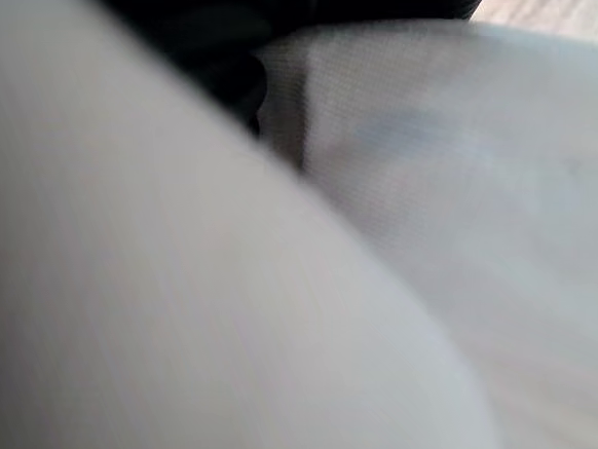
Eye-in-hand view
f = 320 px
Seen from the camera, the spot at (521, 98) lies at a depth of 8.6 centimeters.
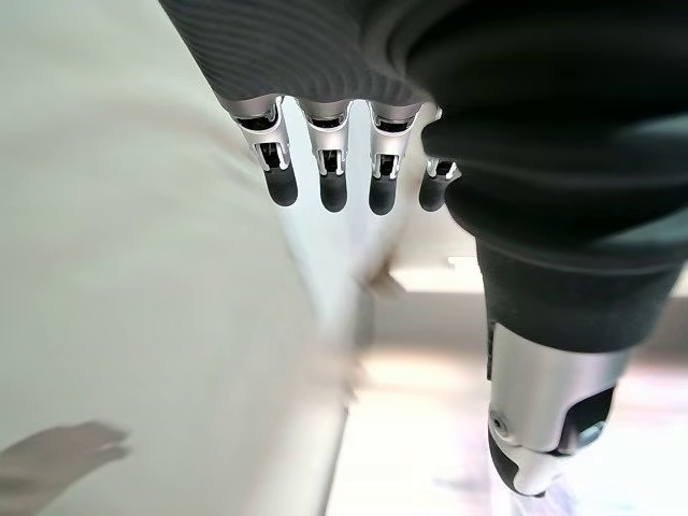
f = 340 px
Seen from the camera, the spot at (74, 267) lies at a depth of 31.2 centimeters.
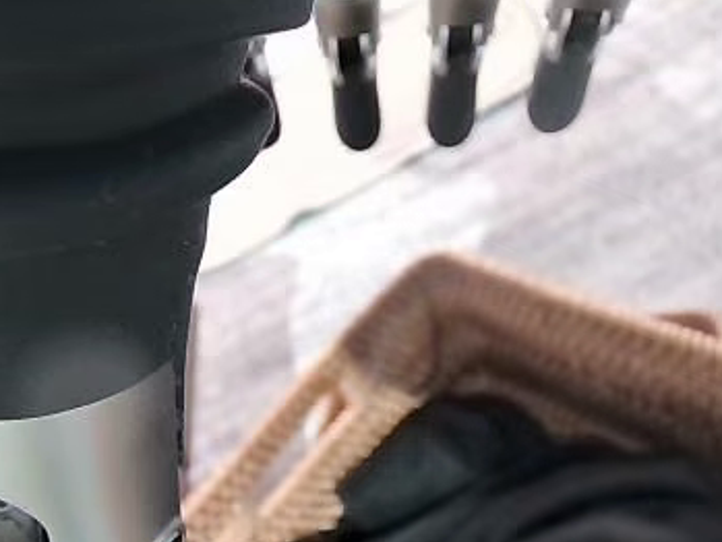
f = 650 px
Seen from the camera, the spot at (704, 34) lies at a depth of 92.3 centimeters.
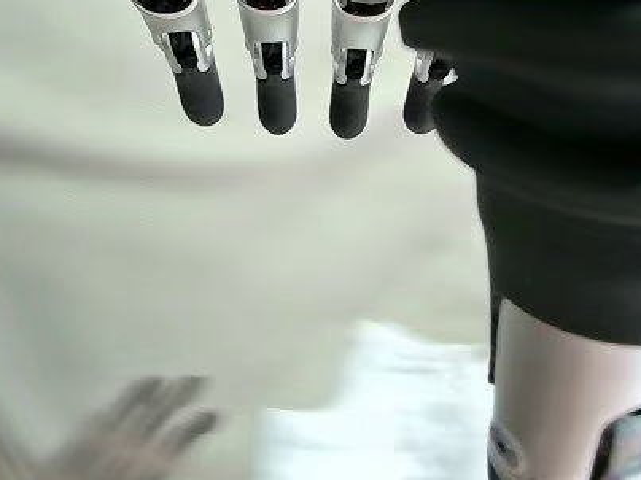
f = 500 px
Seen from the camera, the spot at (532, 425) lies at a depth of 8.2 centimeters.
